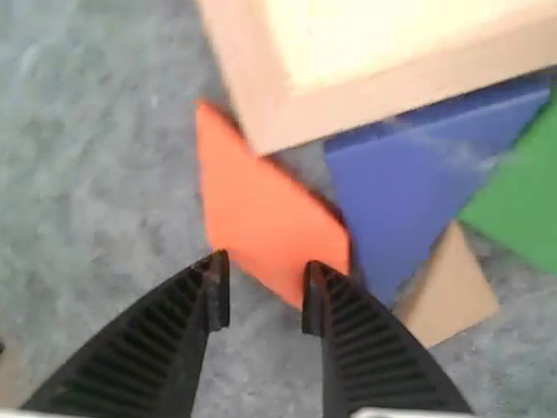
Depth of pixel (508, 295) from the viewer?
That's 0.130 m.
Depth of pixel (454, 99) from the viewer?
That's 0.103 m.
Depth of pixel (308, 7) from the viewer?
That's 0.092 m.
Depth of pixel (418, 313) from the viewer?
That's 0.124 m.
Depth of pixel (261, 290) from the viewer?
That's 0.129 m.
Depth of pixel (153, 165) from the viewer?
That's 0.111 m.
